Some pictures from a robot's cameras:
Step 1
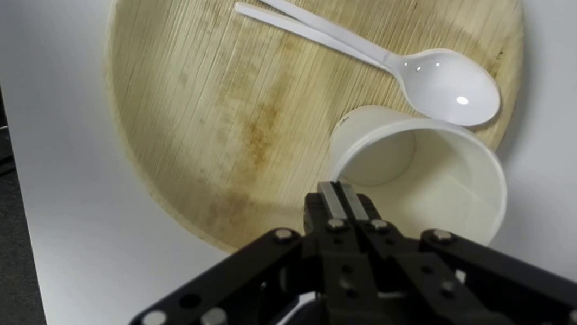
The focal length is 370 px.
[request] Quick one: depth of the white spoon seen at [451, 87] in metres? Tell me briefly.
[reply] 0.220 metres.
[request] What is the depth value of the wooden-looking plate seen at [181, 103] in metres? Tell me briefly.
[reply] 0.258 metres from the camera.
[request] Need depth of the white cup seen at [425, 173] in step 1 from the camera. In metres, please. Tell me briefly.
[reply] Somewhere near 0.242 metres.
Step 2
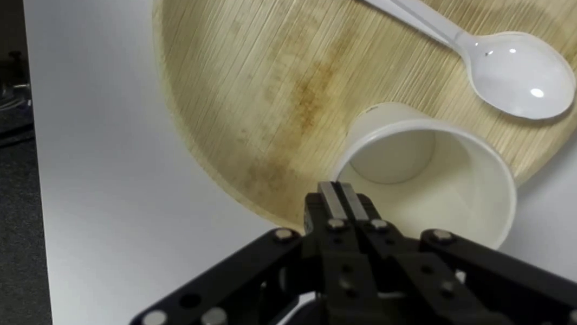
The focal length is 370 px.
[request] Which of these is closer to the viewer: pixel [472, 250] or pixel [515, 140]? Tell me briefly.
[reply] Pretty sure it's pixel [472, 250].
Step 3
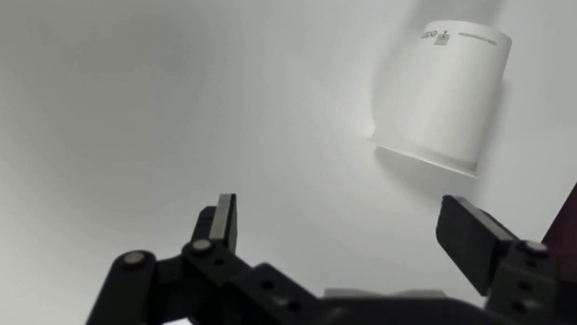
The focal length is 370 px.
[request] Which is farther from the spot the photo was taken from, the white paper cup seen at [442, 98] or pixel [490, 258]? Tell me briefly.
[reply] My answer is the white paper cup seen at [442, 98].
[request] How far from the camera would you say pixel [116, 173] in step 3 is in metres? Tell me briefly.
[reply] Pixel [116, 173] in step 3 sits about 0.310 metres away.
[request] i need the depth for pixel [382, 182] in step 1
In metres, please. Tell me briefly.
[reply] Its depth is about 0.267 metres.
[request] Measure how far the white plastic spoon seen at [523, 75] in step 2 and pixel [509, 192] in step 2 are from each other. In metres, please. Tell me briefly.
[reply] About 0.075 metres, straight-line.
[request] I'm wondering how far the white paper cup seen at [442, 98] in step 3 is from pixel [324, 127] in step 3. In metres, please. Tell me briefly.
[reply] Just about 0.094 metres.
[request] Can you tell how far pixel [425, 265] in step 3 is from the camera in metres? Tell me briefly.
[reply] It's roughly 0.347 metres from the lens.
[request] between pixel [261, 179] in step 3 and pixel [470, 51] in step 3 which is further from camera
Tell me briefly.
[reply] Pixel [261, 179] in step 3 lies farther out.
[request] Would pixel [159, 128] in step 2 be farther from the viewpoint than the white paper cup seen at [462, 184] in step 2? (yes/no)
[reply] yes
